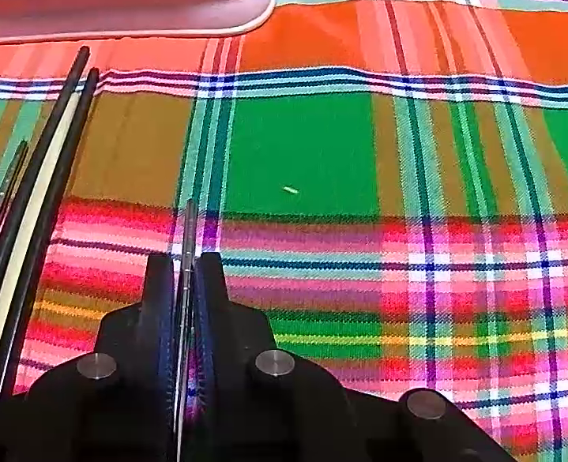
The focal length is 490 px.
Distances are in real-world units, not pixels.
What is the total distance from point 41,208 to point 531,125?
161 millimetres

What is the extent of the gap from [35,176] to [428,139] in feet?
0.410

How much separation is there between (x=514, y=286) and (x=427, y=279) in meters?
0.027

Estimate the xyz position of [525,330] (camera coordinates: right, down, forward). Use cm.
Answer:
(6.7, 2.9, 12.1)

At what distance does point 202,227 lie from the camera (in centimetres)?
13.5

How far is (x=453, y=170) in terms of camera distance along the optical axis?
0.141m

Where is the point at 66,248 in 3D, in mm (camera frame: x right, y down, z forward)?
(-62, 6, 131)

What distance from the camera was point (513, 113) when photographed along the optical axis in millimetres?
149

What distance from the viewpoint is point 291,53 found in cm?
16.4

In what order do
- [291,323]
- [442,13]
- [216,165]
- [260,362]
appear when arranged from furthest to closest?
[442,13], [216,165], [291,323], [260,362]

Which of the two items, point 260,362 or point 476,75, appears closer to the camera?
point 260,362

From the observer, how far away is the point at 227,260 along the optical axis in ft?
0.428

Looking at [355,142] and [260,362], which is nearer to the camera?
[260,362]

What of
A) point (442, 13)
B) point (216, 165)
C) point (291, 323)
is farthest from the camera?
point (442, 13)

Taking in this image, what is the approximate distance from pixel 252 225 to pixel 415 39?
94 millimetres

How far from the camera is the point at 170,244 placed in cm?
13.2

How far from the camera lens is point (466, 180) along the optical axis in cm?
14.0

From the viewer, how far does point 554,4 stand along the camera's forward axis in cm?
17.3

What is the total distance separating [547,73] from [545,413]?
0.117 m

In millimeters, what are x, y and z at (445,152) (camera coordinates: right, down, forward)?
(51, -22, 144)

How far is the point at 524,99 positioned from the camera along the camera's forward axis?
152 millimetres

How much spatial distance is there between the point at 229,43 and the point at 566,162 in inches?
5.00

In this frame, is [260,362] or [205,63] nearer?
[260,362]
